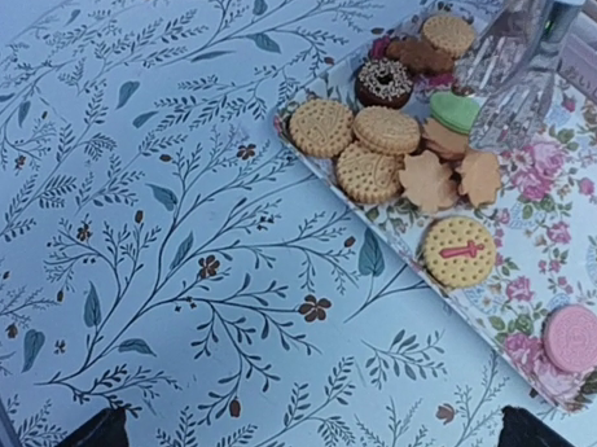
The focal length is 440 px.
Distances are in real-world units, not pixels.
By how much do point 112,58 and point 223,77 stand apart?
0.124m

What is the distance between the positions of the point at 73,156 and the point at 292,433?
276mm

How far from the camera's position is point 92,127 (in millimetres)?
347

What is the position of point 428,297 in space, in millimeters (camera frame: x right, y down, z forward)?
(81, 47, 268)

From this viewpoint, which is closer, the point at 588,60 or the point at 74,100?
the point at 588,60

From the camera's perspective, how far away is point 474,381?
24.4 centimetres

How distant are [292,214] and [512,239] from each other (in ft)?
0.495

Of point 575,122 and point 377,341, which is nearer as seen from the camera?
point 377,341

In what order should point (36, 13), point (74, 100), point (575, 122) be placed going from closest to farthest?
point (575, 122) → point (74, 100) → point (36, 13)

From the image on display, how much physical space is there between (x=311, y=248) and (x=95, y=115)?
226mm

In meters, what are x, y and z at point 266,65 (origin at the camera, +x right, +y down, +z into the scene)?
(-0.028, -0.132, 0.354)

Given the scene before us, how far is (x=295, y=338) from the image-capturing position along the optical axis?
266 mm

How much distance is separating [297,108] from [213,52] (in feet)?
0.342

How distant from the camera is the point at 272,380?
10.12 inches

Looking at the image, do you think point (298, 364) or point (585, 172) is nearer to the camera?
point (298, 364)

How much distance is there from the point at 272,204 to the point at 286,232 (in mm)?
24

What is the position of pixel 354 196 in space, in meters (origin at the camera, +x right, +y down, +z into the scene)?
(0.036, -0.018, 0.288)

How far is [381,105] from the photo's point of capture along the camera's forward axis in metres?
0.310

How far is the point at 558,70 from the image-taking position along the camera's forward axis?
0.311 m

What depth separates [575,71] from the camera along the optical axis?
0.296m

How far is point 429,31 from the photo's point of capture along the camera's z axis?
338 mm

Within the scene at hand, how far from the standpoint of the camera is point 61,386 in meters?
0.264

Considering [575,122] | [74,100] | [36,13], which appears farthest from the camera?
[36,13]
